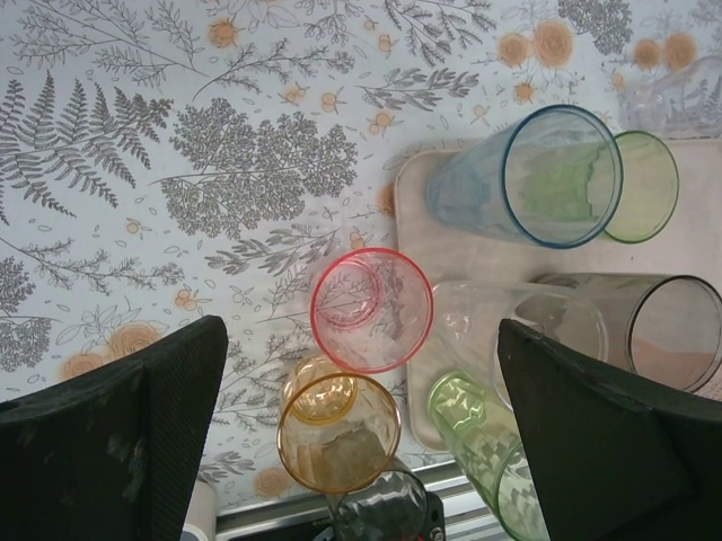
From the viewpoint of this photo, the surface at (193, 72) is 33.2 cm away.
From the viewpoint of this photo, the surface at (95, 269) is 32.9 cm away.
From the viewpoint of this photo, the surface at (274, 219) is 35.7 cm away.
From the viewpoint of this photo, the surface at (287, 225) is 36.0 cm away.
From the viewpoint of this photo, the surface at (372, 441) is 33.1 cm away.
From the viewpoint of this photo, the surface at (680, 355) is 30.9 cm away.
